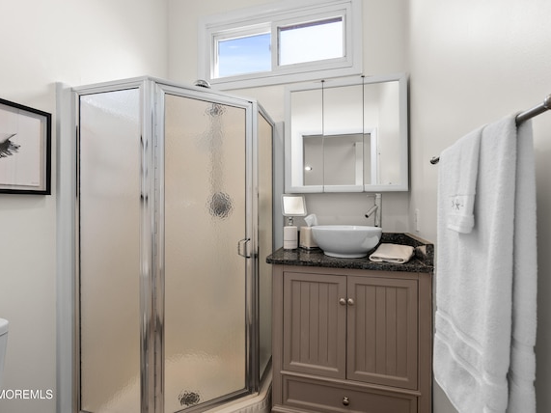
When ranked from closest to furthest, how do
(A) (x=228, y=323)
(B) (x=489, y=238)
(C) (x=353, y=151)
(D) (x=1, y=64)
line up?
(B) (x=489, y=238) < (D) (x=1, y=64) < (A) (x=228, y=323) < (C) (x=353, y=151)

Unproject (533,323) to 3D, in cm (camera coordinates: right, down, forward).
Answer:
(52, 23, 59)

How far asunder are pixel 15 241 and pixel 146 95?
893 mm

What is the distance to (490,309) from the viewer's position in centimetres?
62

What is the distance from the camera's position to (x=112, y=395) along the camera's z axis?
1446mm

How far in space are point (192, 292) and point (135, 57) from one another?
5.58 ft

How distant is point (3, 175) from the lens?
119 centimetres

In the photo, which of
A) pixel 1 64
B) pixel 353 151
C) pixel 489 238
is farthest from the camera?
pixel 353 151

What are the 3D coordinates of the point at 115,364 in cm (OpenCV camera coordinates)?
(-82, 81, 144)

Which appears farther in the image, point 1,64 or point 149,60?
point 149,60

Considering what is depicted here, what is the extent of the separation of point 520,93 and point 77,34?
199cm

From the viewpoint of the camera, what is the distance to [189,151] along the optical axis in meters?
1.51

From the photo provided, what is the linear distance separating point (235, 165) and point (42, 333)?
1.29m

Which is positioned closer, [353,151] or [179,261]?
[179,261]

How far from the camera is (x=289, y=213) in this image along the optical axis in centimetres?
211

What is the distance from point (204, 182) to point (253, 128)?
18.3 inches

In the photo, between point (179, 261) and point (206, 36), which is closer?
point (179, 261)

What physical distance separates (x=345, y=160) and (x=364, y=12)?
1.08 m

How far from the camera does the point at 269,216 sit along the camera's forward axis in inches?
81.8

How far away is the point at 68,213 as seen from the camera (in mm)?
1455

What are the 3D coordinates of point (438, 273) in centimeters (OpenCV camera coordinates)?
(54, 22, 96)

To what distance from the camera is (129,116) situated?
1.40 m

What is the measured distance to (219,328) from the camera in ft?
5.28
